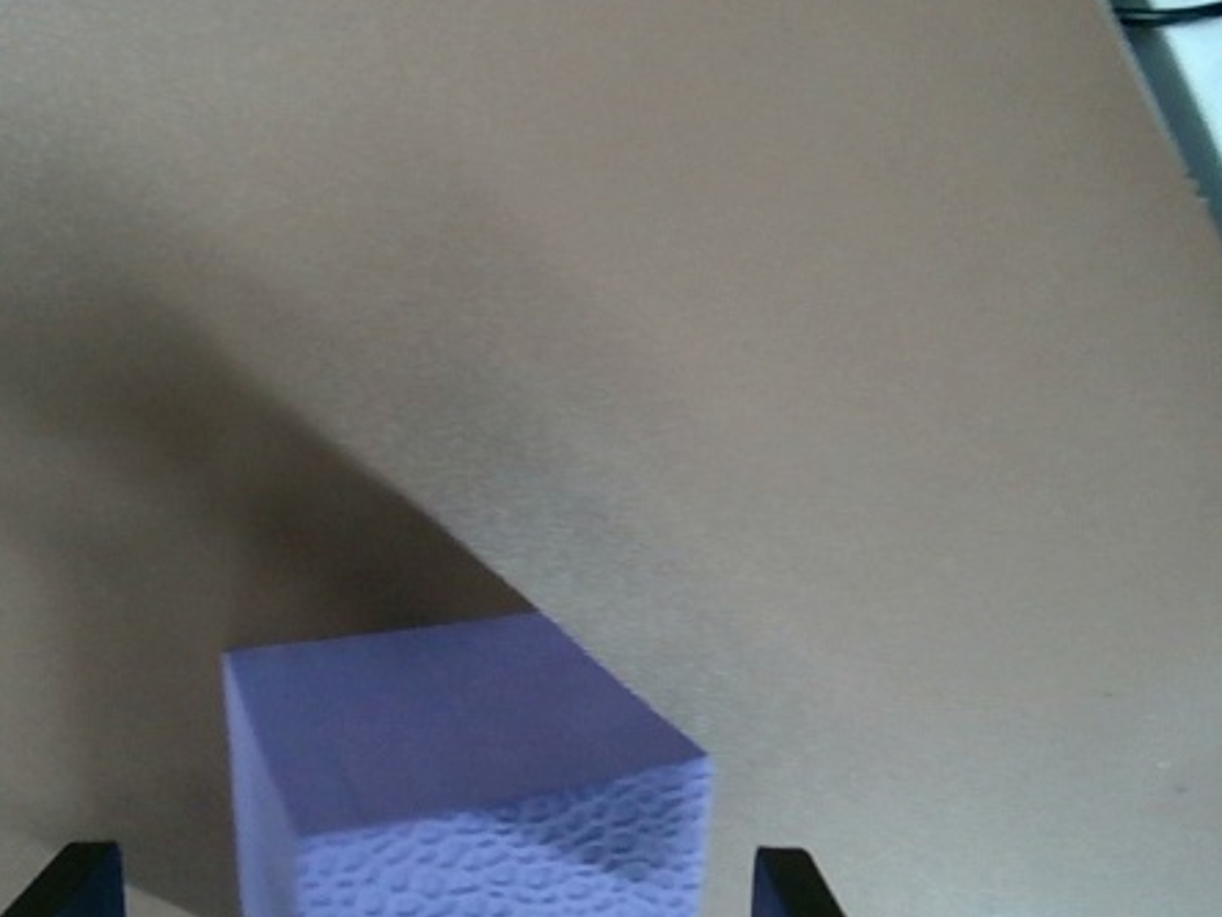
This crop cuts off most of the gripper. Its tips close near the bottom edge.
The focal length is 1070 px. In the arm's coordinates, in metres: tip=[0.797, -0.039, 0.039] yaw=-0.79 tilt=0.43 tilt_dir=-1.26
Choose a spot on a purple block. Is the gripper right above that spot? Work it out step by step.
Purple block: at (474, 821)
Going straight down, the gripper lands at: (437, 908)
Gap right in the picture ~ 0.001 m
Gap up in the picture ~ 0.025 m
Picture right, in the arm's axes = (cos(yaw), sin(yaw)) = (cos(-0.79), sin(-0.79)) = (0.704, -0.710)
Picture up, in the arm's axes = (-sin(yaw), cos(yaw)) = (0.710, 0.704)
Move = gap right * picture right + gap up * picture up = 0.001 * (0.704, -0.710) + 0.025 * (0.710, 0.704) = (0.018, 0.017) m
Goal = tip + move = (0.797, -0.039) + (0.018, 0.017) = (0.815, -0.022) m
Distance to move = sqrt(0.018**2 + 0.017**2) = 0.025 m
Lined up (within 0.02 m)? 0.025 >= 0.02, so no
